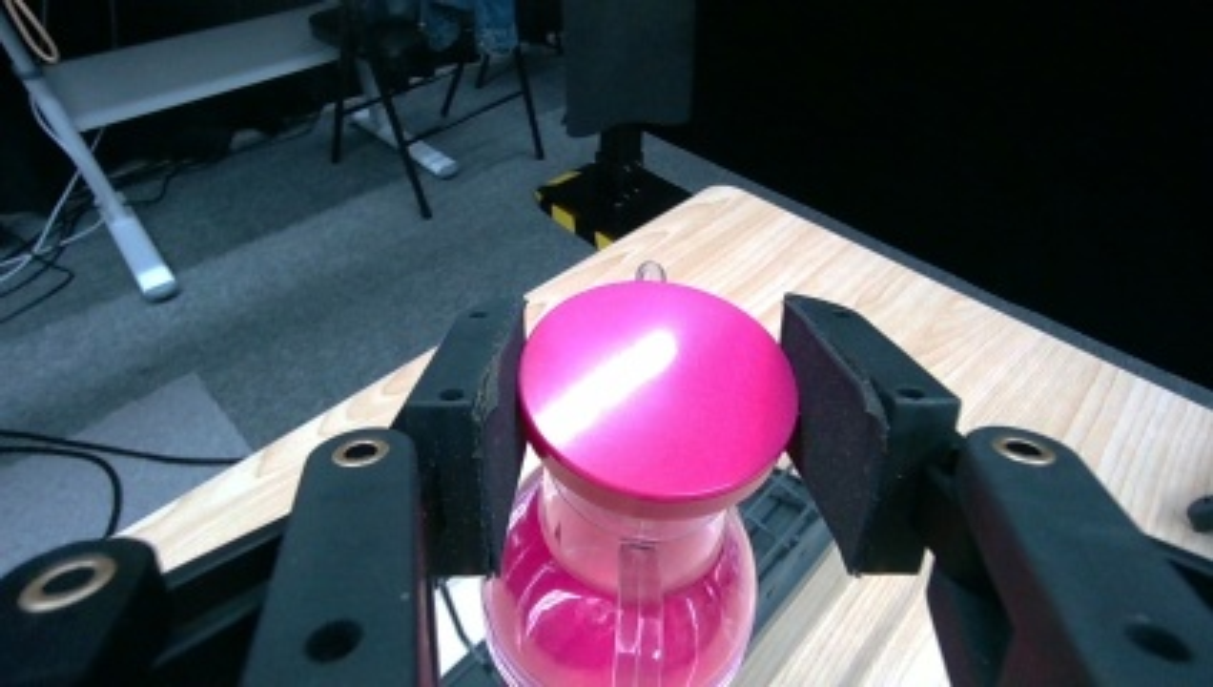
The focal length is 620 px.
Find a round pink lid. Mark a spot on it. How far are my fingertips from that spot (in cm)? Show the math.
Where the fingertips would meet: pixel (662, 354), depth ~ 11.2 cm
Round pink lid: pixel (653, 379), depth ~ 8.9 cm
Ahead = object depth - fingertip depth = 8.9 - 11.2 = -2.3 cm
Right of the fingertips ~ -0.3 cm
Down from the fingertips ~ 0.3 cm
Total distance = sqrt(ahead**2 + right**2 + down**2) = sqrt((-2.3)**2 + (-0.3)**2 + 0.3**2) = 2.3 cm
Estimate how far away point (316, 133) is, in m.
2.016
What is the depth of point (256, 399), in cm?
122.4
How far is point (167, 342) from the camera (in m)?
1.337
